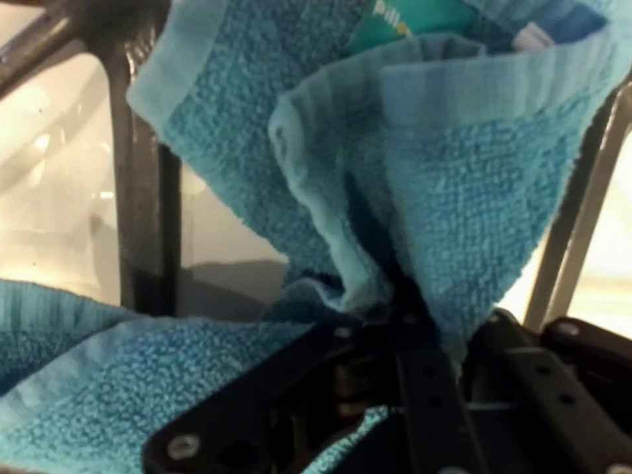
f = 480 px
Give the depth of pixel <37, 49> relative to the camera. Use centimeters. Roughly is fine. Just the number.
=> 12
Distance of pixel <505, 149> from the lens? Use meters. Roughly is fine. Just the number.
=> 0.11
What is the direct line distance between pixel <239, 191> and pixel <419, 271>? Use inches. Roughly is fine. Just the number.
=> 2
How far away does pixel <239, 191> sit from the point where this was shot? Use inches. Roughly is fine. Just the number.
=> 5
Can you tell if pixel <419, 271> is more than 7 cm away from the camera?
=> Yep
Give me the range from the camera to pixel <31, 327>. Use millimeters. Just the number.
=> 135
